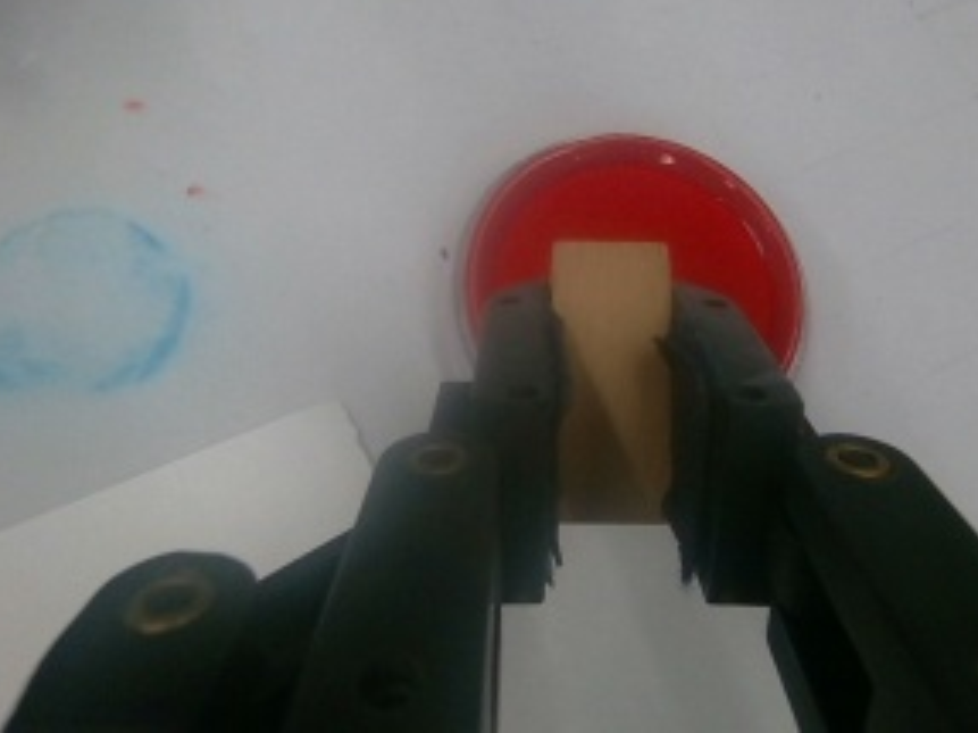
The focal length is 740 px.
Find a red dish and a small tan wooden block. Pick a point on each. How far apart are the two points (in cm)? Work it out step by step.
Red dish: at (615, 192), depth ~ 17.3 cm
Small tan wooden block: at (611, 366), depth ~ 9.6 cm
Difference across the image ~ 3.7 cm
Depth difference = 17.3 - 9.6 = 7.7 cm
Distance = sqrt(difference across the image**2 + depth difference**2) = sqrt(3.7**2 + 7.7**2) = 8.5 cm
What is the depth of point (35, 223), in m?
0.170
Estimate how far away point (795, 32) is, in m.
0.211
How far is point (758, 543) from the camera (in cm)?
7.8
